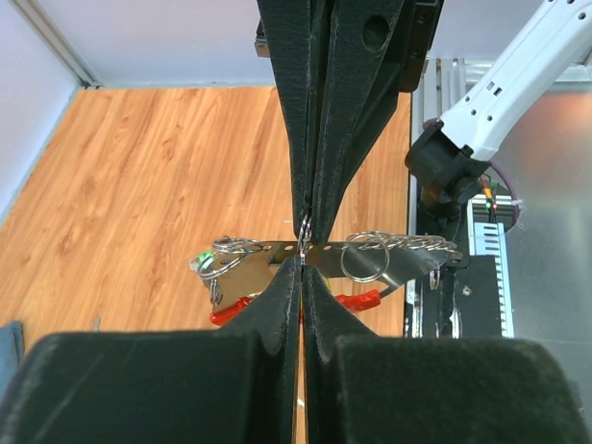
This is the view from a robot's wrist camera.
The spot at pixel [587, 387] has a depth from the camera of 416 mm.
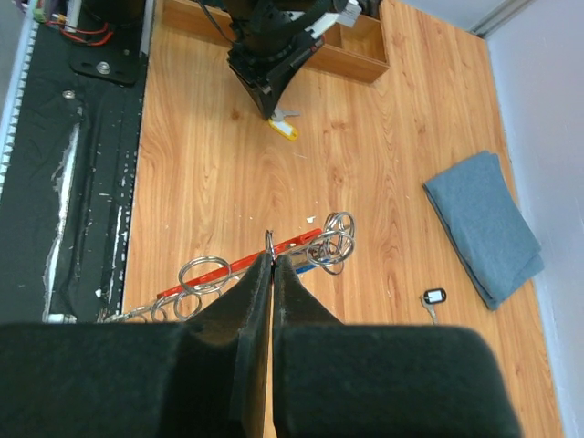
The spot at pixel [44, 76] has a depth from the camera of 387 mm.
